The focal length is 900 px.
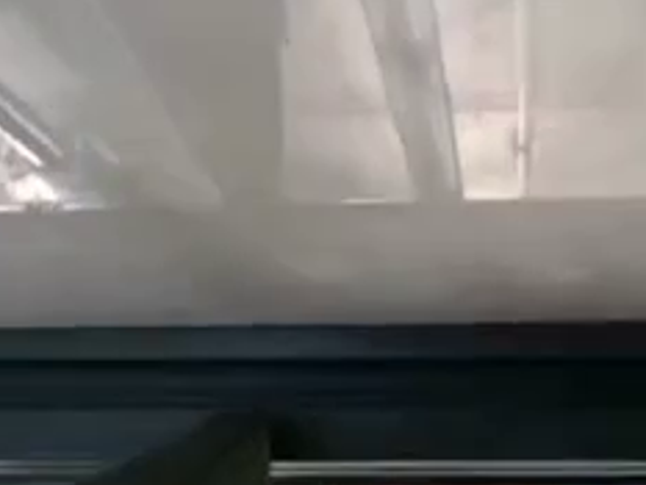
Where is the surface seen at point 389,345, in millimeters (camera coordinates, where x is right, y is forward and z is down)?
(9, 118, 14)

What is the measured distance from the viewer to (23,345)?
0.427 ft

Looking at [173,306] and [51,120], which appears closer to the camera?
[51,120]

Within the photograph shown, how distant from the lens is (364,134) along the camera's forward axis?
0.235ft

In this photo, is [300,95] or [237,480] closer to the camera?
[300,95]

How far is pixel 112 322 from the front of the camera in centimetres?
12.6

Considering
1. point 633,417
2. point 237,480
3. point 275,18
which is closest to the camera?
point 275,18

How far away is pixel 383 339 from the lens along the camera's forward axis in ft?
0.389

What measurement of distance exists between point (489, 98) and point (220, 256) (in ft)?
0.140

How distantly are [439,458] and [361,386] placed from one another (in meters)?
0.014

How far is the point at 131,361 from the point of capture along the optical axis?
128mm

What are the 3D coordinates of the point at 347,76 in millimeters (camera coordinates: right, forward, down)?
(2, 64, -12)

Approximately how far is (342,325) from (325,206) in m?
0.039

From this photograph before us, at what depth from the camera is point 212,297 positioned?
114 millimetres

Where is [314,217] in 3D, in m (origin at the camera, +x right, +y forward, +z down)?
(0.000, 0.088, -0.002)

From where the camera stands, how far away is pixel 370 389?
11.8 cm

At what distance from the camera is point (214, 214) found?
89mm

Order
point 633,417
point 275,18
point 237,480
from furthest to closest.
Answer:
point 633,417 > point 237,480 > point 275,18

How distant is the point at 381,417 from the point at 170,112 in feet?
0.195

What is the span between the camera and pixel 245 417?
0.321 feet

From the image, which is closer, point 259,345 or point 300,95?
point 300,95

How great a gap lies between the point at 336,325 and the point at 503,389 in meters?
0.024
